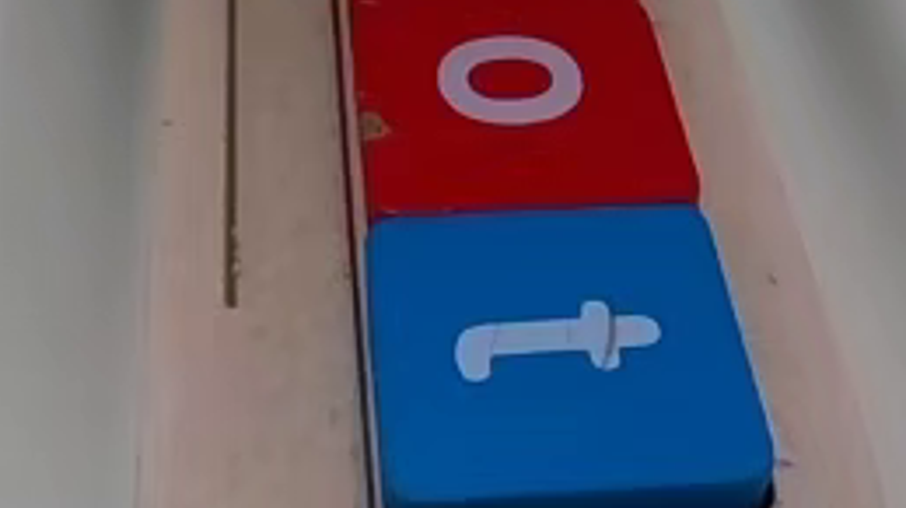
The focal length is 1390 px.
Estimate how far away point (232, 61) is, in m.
0.15
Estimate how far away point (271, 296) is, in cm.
13.3
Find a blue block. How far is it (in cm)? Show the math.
Pixel: (561, 376)
Edges: (372, 384), (746, 360)
Size in the image = sqrt((746 - 372)**2 + (384 - 360)**2) = 375 px
Real size ~ 3.3 cm
Distance from the camera = focal length * real size / size in the image = 1390 * 3.3 / 375 = 12.2 cm
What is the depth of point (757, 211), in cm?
14.2
